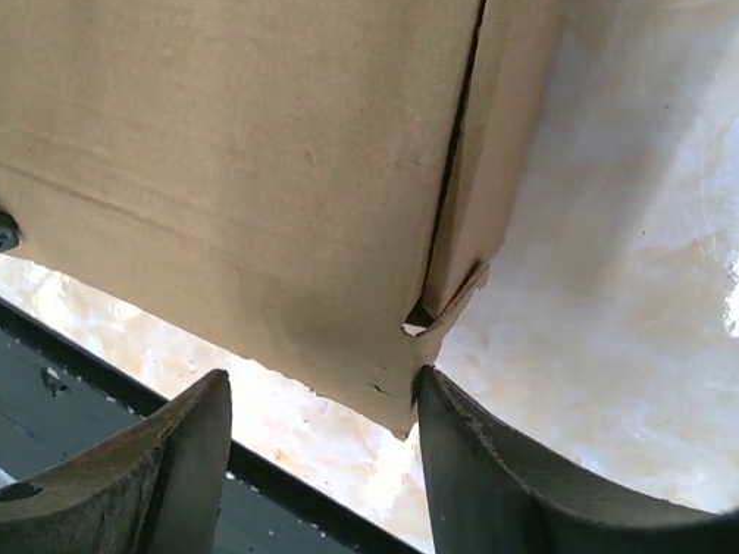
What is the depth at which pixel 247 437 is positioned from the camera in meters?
0.253

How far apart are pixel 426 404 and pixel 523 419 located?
0.237ft

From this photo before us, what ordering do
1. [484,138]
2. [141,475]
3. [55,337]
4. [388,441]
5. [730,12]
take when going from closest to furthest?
[141,475] → [484,138] → [730,12] → [388,441] → [55,337]

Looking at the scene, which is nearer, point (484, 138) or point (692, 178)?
point (484, 138)

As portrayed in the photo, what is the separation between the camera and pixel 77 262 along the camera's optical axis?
17.6 cm

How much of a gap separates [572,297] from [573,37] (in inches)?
2.74

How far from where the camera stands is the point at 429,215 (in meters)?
0.118

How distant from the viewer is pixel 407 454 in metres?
0.217

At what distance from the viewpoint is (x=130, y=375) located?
0.275 m

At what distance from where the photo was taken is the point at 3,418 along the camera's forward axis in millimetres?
336

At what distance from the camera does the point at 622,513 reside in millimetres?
64

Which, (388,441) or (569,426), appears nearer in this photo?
(569,426)

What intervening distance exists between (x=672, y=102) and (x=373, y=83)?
0.078 m

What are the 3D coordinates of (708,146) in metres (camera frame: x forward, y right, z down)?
(0.143, 0.082, -0.031)

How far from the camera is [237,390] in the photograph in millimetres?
245

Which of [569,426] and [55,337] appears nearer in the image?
[569,426]

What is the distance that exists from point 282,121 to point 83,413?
0.814ft

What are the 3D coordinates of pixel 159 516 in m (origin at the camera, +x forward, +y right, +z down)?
(0.080, -0.030, 0.035)

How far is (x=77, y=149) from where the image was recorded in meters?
0.154

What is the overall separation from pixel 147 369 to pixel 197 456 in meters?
0.180

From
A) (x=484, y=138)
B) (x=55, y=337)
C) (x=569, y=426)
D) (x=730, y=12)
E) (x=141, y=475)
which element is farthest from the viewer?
(x=55, y=337)

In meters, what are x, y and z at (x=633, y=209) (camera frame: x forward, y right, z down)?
(0.155, 0.069, -0.018)

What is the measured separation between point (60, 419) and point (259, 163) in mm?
257
